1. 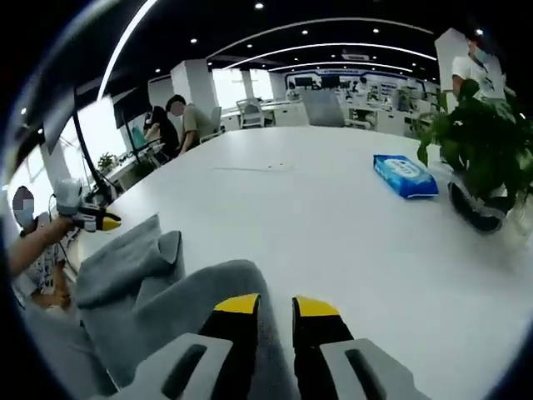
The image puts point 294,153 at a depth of 0.55 m.
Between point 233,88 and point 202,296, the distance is 6.09 m.
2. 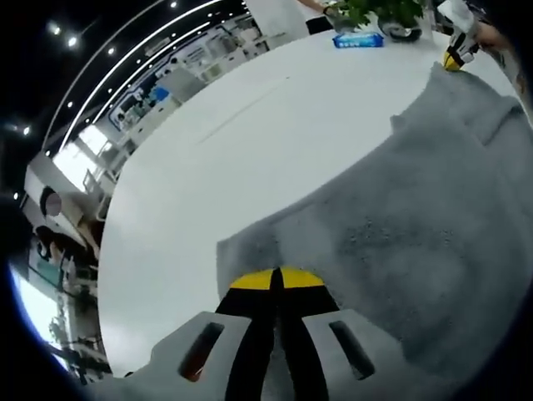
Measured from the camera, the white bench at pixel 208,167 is 0.24 m away.
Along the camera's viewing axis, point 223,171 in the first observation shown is 0.52 m out.
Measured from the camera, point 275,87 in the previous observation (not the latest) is 5.36 m away.
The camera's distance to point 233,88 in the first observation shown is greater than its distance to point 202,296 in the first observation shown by 4.35 m.
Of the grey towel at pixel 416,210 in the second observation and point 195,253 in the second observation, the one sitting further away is point 195,253 in the second observation.
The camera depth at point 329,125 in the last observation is 0.19 m.
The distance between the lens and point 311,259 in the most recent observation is 0.12 m.
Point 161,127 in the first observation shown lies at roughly 1.83 m from the camera.
